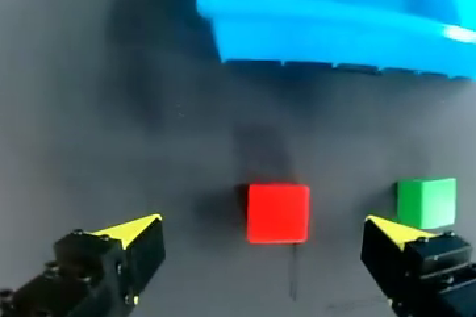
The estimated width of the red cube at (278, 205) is 3 centimetres.
